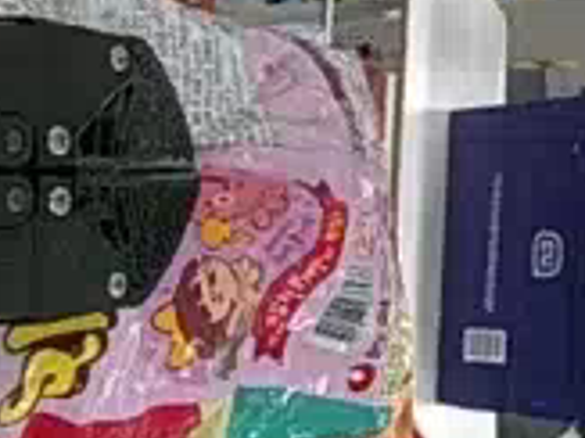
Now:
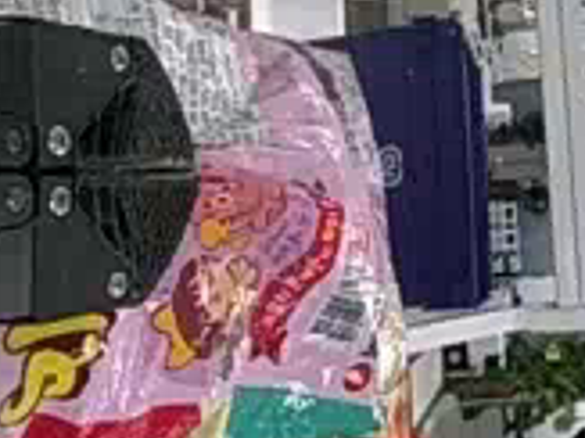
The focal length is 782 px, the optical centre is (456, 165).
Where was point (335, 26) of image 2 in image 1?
[495, 92]
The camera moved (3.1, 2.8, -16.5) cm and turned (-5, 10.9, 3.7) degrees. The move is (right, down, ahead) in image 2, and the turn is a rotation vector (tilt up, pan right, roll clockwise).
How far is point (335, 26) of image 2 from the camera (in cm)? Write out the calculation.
In image 1: (495, 92)
Lens distortion: small
Without the rotation = (495, 92) rotated by (5, -10.9, -3.7) degrees = (338, 24)
Disparity in x = 338 - 335 = 3 px, too small to triangulate
Depth ≈ 178.9 cm
